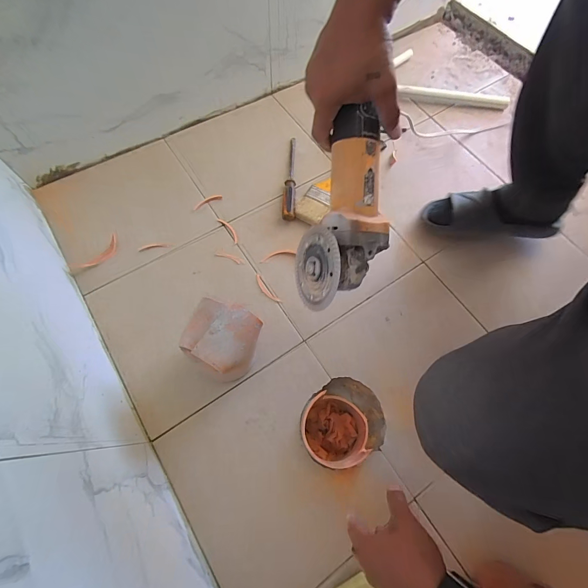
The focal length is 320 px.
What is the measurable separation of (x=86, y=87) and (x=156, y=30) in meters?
0.164

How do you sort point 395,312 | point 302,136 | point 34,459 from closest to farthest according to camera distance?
1. point 34,459
2. point 395,312
3. point 302,136

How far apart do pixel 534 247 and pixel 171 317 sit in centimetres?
72.0

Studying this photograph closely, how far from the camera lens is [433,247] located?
2.145 ft

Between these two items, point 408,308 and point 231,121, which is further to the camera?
point 231,121

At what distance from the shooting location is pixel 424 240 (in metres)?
0.658

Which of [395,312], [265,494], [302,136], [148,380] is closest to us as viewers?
[265,494]

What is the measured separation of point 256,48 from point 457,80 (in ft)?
1.762

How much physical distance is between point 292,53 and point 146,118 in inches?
14.79

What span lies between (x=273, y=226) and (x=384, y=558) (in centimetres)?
55.6

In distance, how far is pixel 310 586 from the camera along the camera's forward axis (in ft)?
1.435

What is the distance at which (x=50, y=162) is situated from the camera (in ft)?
2.098

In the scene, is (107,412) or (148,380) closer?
(107,412)

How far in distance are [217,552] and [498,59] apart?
1289mm

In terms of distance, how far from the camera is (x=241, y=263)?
2.071 feet

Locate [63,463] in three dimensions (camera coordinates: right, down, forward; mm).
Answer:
(-215, 159, 297)

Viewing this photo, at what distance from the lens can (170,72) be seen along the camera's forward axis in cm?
64.3

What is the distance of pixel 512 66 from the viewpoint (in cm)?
86.4

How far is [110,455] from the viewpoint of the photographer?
0.377m

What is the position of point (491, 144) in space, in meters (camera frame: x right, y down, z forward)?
(0.474, -0.359, 0.763)

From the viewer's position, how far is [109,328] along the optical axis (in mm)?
567

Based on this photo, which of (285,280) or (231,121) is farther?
(231,121)

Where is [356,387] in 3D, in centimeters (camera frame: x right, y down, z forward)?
(11.3, 16.7, 56.9)
